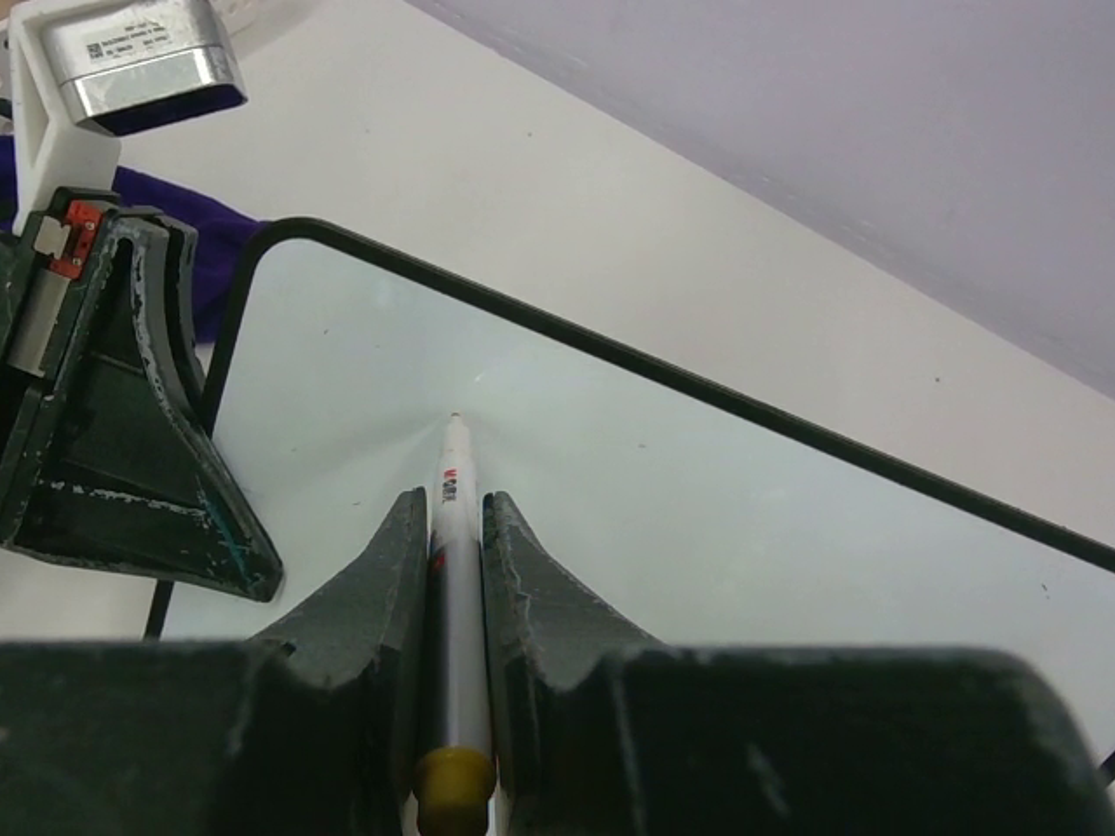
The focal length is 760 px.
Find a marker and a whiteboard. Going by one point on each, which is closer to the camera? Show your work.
Marker: pixel (455, 767), depth ≈ 7.9 cm
Whiteboard: pixel (743, 539), depth ≈ 21.1 cm
Comparison: 7.9 < 21.1
Closer to the camera: marker
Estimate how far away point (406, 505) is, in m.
0.133
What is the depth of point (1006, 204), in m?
0.506
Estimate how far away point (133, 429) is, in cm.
20.3
